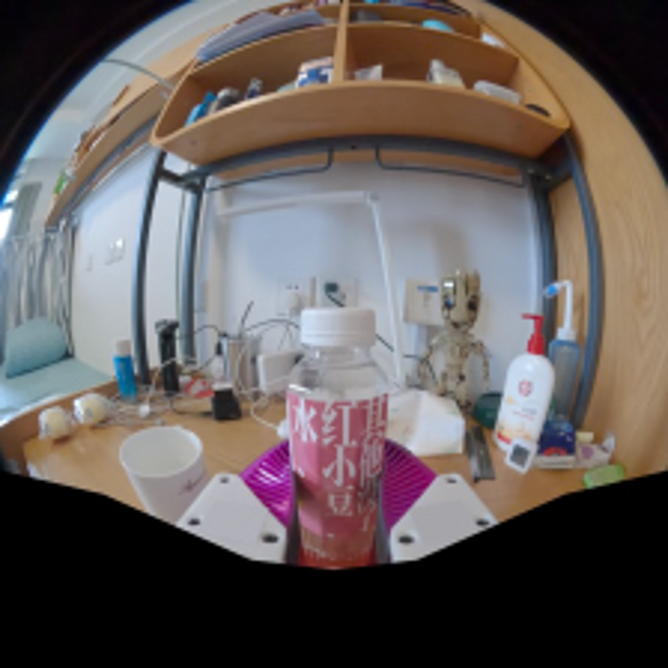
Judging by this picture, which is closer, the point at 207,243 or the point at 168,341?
the point at 168,341

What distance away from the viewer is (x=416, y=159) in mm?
425

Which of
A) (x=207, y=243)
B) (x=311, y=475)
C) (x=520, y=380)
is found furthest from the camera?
(x=207, y=243)

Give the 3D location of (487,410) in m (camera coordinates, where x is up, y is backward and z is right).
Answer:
(-0.129, -0.369, 0.255)

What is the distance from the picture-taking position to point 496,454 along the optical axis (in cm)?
28.3

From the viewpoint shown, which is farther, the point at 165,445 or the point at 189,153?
the point at 189,153

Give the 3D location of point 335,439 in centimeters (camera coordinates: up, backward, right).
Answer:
(-4.3, -10.0, 0.0)

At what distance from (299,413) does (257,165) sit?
0.563 m

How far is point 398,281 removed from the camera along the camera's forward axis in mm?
504

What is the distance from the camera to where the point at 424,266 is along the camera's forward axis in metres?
0.489

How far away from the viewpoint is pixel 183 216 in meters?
0.585

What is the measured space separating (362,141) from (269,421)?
50.7 centimetres

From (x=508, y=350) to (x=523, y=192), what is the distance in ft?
1.229

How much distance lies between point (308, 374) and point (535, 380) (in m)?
0.305

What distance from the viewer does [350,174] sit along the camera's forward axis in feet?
1.618

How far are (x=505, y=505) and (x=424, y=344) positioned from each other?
0.346 meters

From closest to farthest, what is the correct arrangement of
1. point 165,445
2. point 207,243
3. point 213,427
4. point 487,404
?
1. point 165,445
2. point 213,427
3. point 487,404
4. point 207,243

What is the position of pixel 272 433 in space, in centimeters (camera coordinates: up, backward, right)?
(-15.0, -36.0, -9.2)

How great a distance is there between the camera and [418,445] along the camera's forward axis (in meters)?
0.306

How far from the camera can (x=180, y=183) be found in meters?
0.465

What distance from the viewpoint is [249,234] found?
1.830 feet

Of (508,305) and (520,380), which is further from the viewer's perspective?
(508,305)

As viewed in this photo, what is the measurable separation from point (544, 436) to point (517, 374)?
0.117 metres
